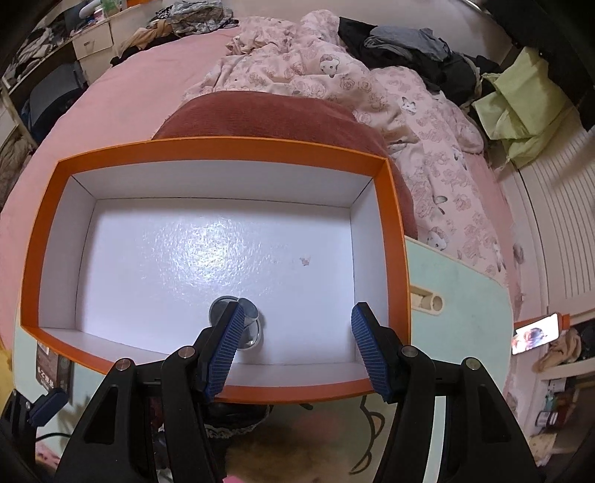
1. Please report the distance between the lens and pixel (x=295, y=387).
Approximately 9.3 cm.
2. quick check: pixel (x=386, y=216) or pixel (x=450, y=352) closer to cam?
Pixel (x=386, y=216).
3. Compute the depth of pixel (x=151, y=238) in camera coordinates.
Approximately 13.6 cm.
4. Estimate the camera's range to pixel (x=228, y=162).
Approximately 11.8 cm.
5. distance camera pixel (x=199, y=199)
Approximately 14.8 cm.
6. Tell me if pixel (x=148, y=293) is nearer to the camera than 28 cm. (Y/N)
Y.
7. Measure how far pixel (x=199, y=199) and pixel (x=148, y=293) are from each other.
Approximately 7.4 cm.
